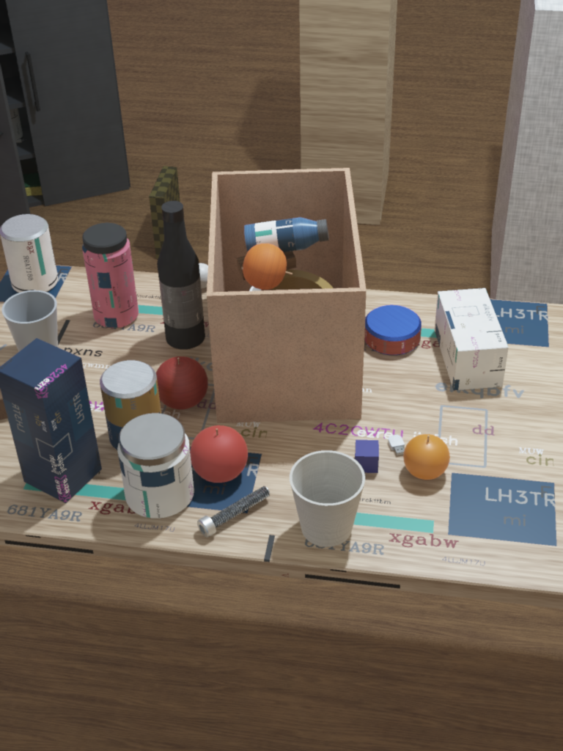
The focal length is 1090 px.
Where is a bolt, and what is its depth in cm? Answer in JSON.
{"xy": [231, 511], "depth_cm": 136.5}
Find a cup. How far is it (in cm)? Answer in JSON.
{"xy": [327, 487], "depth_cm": 136.6}
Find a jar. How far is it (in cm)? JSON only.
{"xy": [110, 275], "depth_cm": 160.3}
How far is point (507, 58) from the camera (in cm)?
398.1
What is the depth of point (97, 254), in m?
1.585
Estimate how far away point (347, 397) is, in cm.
148.6
